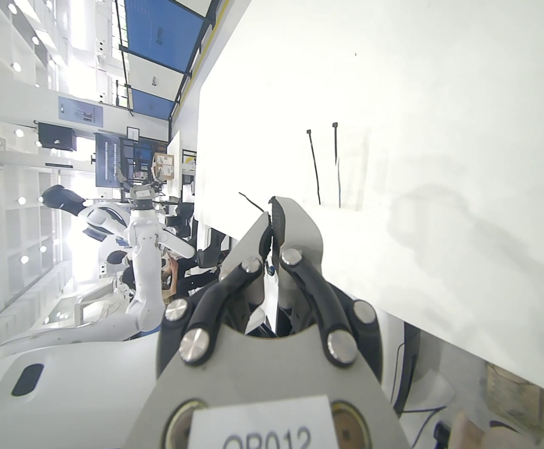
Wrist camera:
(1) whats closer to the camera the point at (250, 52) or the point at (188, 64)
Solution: the point at (250, 52)
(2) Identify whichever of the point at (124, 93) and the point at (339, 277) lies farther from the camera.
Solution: the point at (124, 93)
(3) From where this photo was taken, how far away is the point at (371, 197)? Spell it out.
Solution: twenty-two centimetres
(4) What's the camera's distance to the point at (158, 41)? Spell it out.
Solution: two hundred eighty-eight centimetres
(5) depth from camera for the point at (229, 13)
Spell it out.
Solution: two hundred twenty-three centimetres
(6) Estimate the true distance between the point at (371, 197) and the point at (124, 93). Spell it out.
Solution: five hundred seventy-nine centimetres
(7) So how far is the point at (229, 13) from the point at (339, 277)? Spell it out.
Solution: three hundred twenty centimetres
